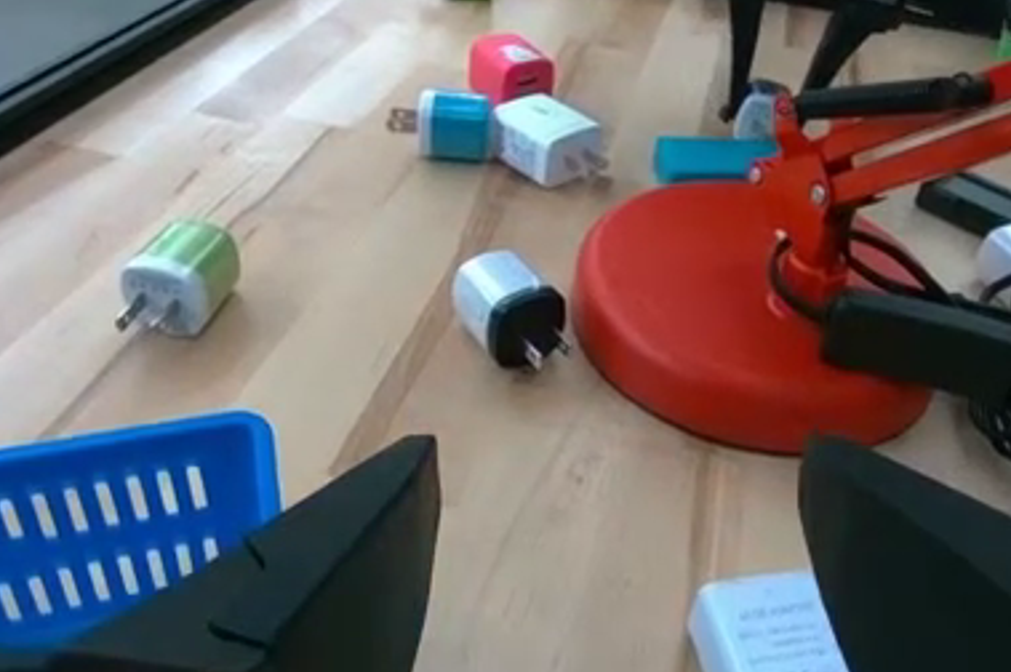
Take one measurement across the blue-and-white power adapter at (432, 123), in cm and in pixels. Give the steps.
Real size ≈ 5.5 cm
Edges: (387, 120), (491, 129)
Apparent size = √((491 - 387)² + (129 - 120)²) = 104 px
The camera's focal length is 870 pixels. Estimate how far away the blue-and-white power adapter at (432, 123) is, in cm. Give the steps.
Depth = focal length × real size / apparent size = 870 × 5.5 / 104 = 46.0 cm
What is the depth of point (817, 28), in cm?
63.4
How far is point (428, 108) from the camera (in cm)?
42.4
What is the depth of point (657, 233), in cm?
35.0
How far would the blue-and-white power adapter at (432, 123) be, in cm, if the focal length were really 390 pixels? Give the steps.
Depth = focal length × real size / apparent size = 390 × 5.5 / 104 = 20.6 cm
